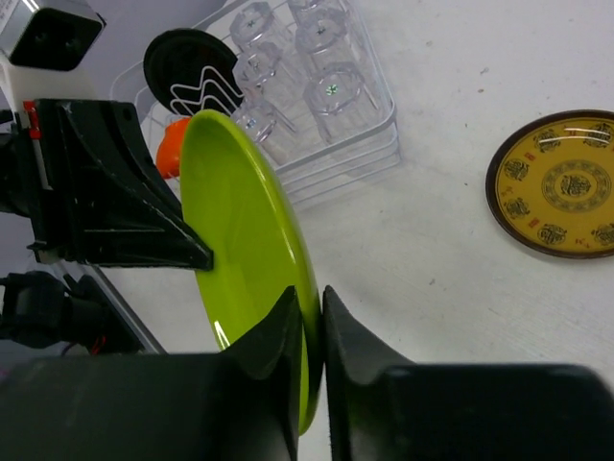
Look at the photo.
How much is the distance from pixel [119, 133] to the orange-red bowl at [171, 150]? ~0.242 m
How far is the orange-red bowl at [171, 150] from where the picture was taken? ~0.463 m
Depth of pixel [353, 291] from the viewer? ~0.420 m
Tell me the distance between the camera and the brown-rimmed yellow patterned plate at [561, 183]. ~0.356 m
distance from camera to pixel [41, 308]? ~0.475 m
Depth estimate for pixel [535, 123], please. ~0.373 m
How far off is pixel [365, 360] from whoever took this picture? ~0.076 m
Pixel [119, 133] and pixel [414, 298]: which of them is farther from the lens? pixel [414, 298]
